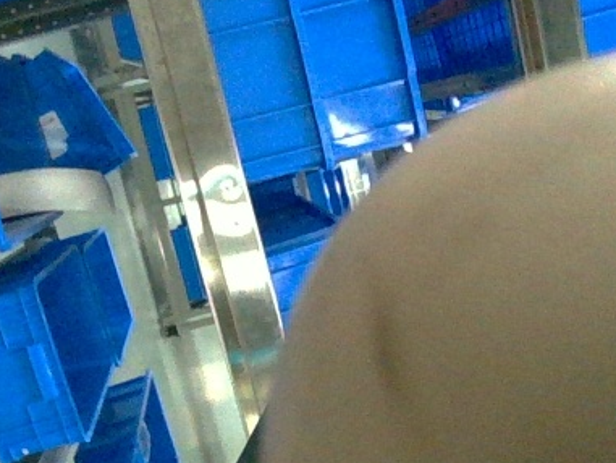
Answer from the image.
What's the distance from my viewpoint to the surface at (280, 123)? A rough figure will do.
40 inches

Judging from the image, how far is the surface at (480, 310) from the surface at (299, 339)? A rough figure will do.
1 inch

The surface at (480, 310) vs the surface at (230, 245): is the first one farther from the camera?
No

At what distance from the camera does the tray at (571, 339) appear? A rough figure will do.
2 inches

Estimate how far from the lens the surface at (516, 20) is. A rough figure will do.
39 inches

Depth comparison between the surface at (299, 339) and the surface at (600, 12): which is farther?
The surface at (600, 12)

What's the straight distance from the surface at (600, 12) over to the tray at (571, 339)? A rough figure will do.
44 inches

